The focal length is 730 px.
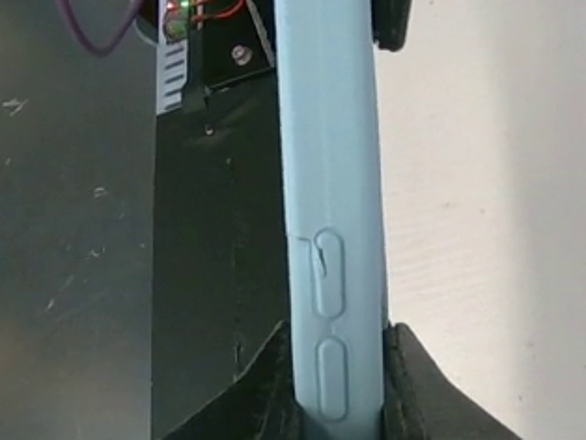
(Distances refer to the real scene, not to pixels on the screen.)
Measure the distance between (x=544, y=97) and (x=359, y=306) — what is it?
0.34 meters

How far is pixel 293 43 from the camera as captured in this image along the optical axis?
0.322ft

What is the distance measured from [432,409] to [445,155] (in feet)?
1.10

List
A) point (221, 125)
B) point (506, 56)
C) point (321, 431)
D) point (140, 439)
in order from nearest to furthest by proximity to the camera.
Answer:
point (321, 431) → point (506, 56) → point (140, 439) → point (221, 125)

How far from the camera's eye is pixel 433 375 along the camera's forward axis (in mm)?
109

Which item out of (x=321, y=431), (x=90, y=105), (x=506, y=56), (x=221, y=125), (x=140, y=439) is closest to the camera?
(x=321, y=431)

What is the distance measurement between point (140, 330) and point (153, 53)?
0.21 metres

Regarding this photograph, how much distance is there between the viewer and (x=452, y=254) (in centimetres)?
39.6

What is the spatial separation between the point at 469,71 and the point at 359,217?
35.2 centimetres

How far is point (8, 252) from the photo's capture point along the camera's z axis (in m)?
0.58

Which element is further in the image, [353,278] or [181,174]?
[181,174]

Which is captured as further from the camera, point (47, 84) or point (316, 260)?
point (47, 84)

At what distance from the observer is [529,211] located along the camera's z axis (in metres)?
0.38

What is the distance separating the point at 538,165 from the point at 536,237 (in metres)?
0.04

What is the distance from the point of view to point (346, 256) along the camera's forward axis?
3.82 inches

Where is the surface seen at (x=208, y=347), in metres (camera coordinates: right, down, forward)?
(-0.052, 0.080, 0.458)

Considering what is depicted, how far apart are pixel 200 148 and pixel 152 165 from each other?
0.04 metres

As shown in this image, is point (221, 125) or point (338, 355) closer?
point (338, 355)

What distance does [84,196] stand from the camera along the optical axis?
1.814 feet

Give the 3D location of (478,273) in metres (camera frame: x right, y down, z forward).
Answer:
(0.101, 0.029, 0.385)

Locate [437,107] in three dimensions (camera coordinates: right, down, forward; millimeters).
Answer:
(86, -67, 429)

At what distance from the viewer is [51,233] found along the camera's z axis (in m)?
0.56

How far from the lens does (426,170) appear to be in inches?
16.53
